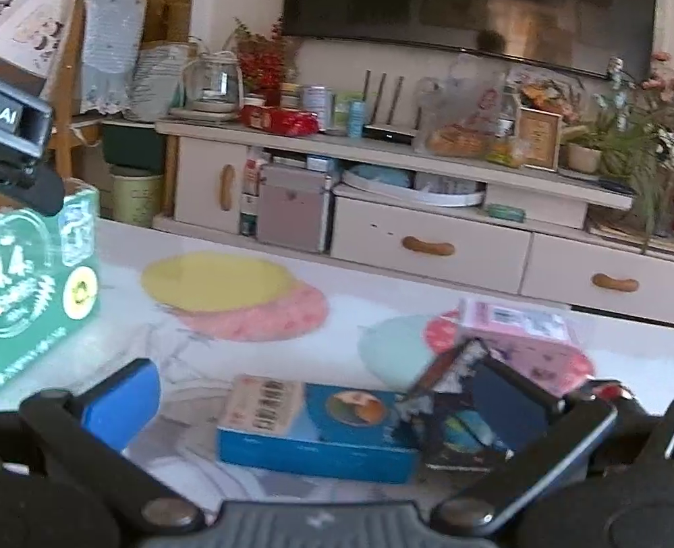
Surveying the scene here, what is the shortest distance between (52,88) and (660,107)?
173.2 centimetres

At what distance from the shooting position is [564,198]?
1.129 metres

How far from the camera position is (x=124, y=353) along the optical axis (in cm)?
28.9

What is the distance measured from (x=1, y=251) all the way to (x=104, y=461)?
0.682 feet

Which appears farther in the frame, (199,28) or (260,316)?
(199,28)

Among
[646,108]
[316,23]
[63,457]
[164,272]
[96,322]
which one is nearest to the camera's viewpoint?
[63,457]

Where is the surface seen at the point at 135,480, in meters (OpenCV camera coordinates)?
(-0.028, 0.030, 0.063)

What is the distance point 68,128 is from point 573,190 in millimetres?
1393

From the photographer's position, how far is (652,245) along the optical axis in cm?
107.6

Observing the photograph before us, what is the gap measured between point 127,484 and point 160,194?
1496 mm

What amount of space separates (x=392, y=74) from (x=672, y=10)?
2.908ft

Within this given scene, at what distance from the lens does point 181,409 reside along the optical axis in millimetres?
250

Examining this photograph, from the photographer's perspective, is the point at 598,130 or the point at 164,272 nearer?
the point at 164,272

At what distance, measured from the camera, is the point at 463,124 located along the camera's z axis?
1150 mm

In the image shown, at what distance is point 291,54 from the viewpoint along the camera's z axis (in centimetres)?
142.1

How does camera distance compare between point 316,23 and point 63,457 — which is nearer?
point 63,457

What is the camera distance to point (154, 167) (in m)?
1.419

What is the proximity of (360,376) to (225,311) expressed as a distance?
0.118 metres

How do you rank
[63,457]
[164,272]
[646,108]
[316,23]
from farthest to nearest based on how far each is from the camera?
[316,23] → [646,108] → [164,272] → [63,457]

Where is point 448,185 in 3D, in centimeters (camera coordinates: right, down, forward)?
(27.8, -21.8, 121.5)

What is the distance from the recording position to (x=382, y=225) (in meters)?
1.229

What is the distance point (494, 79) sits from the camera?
112.9 cm

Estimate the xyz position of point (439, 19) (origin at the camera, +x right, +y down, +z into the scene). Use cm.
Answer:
(29.0, -69.9, 124.4)
